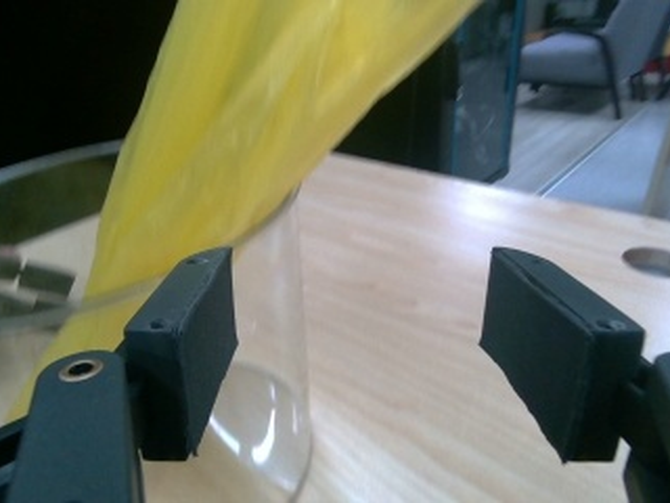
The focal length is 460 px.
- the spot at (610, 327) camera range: 6.9 cm
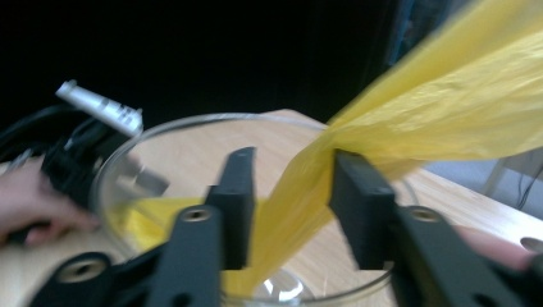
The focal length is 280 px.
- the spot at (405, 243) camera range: 6.4 cm
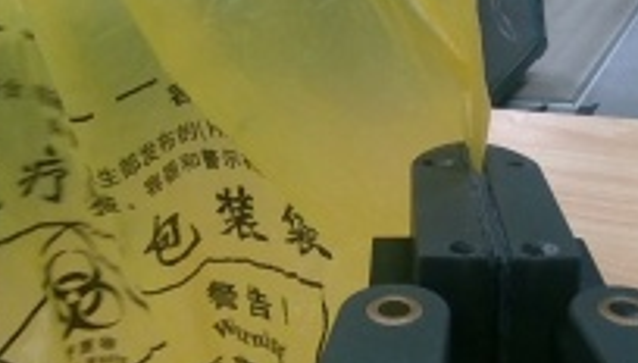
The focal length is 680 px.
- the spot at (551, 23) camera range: 237.2 cm
